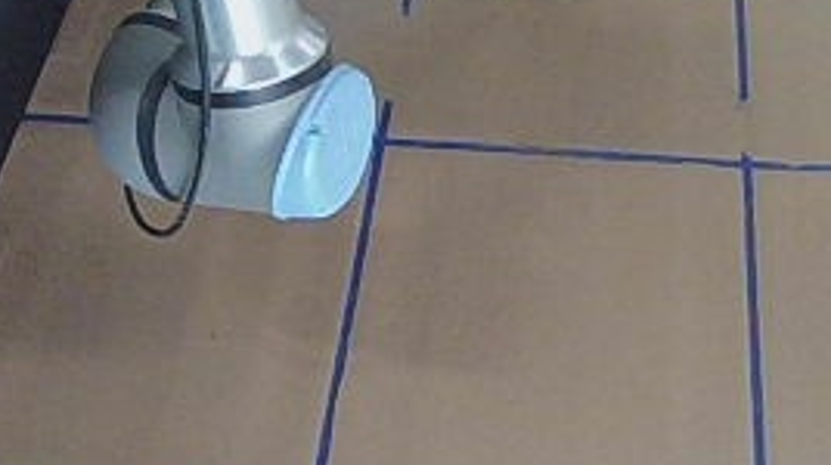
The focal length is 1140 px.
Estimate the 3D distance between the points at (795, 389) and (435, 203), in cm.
41.1
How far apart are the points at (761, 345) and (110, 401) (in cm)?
62.6
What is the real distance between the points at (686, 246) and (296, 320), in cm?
40.3
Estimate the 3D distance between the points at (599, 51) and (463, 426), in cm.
48.7
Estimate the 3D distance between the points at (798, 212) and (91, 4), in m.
0.858
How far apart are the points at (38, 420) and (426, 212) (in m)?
0.420
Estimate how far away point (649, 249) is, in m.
1.172
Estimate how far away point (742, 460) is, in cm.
104.4
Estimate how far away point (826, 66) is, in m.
1.316
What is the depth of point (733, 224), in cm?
118.9
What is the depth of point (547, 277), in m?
1.154
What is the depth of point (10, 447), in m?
1.052
